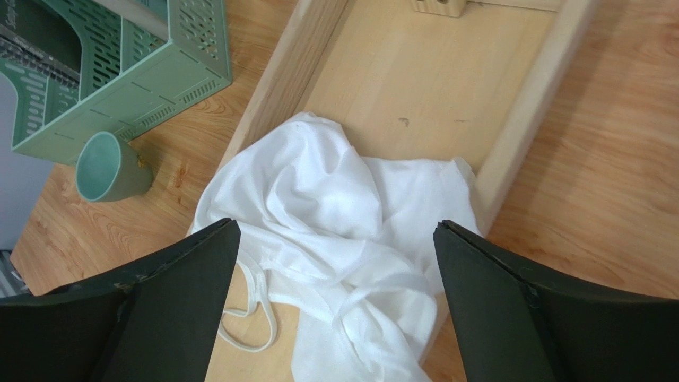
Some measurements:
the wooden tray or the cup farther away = cup
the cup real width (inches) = 3.6
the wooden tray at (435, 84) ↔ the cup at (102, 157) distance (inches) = 16.9
